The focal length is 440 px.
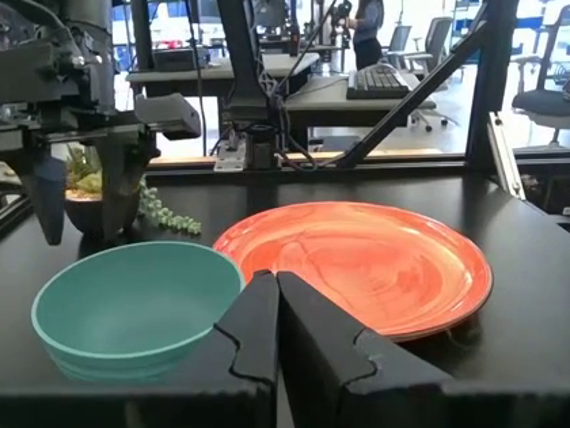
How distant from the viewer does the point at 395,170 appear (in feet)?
2.51

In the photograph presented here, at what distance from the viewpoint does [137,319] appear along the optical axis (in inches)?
14.23

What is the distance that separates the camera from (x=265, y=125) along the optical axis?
73.4cm

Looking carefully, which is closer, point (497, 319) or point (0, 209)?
point (497, 319)

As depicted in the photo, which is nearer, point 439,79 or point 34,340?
point 34,340

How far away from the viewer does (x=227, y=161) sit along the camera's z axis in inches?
31.52

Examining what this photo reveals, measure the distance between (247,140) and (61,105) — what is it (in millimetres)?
473

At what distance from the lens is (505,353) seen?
1.178 feet

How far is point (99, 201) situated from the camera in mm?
511

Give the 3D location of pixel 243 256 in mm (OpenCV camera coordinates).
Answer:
(-45, 45, 466)

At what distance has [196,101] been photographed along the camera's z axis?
45.85 inches

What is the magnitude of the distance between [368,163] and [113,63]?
20.96 inches

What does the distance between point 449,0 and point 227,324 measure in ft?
15.85

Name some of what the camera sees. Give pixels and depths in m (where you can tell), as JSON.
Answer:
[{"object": "small potted plant", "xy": [94, 185]}, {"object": "red plate", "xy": [371, 262], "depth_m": 0.473}]

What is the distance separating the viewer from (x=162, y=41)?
1190 millimetres

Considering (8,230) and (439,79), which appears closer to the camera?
(8,230)

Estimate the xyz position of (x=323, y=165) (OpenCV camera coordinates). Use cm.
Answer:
(6.4, -8.4, 76.4)

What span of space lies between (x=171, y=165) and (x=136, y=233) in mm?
263
